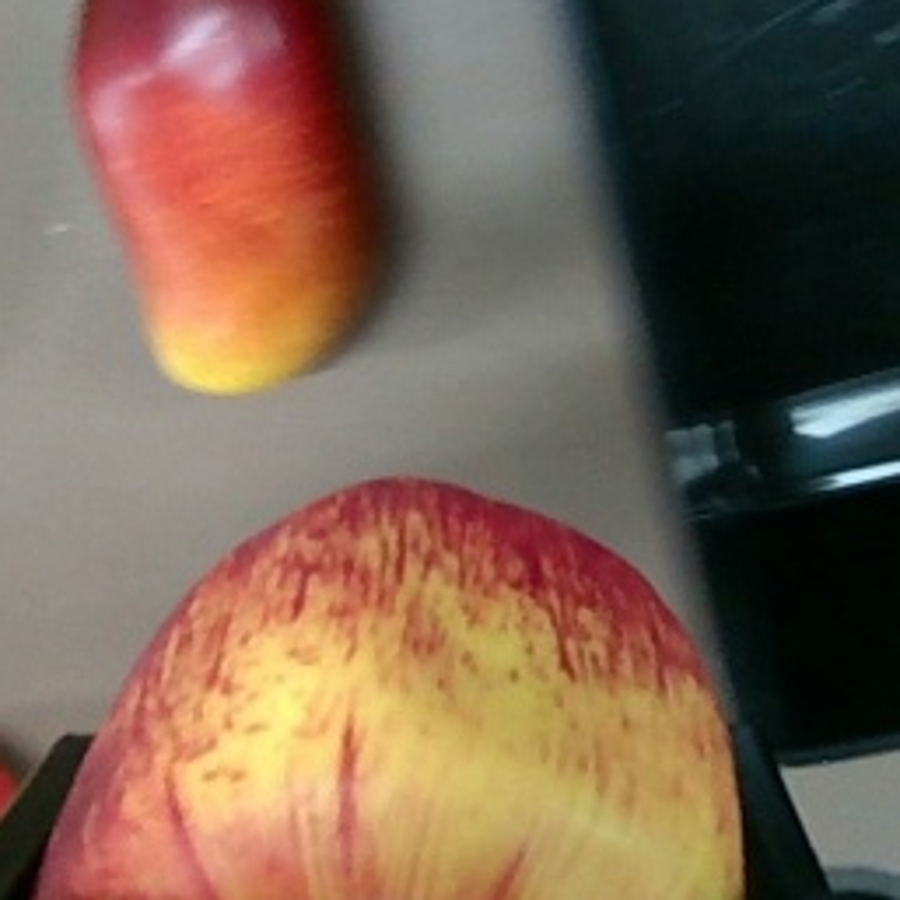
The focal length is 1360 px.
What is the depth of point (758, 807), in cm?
13.4
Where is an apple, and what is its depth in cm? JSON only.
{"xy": [397, 838], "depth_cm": 10.8}
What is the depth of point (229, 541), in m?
0.376
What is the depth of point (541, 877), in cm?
11.0
